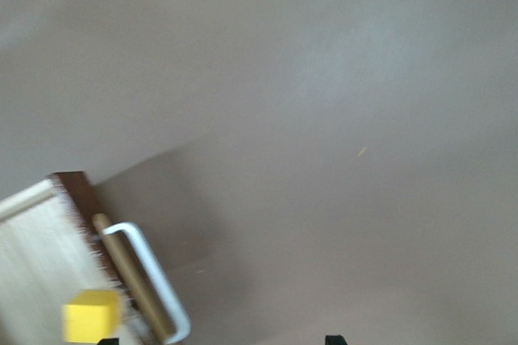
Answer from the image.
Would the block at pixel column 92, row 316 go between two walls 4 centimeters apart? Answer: no
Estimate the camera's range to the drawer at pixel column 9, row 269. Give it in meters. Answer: 0.456 meters
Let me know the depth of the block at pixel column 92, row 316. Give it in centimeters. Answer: 42.1 centimeters
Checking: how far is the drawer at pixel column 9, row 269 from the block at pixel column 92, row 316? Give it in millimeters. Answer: 140 millimeters
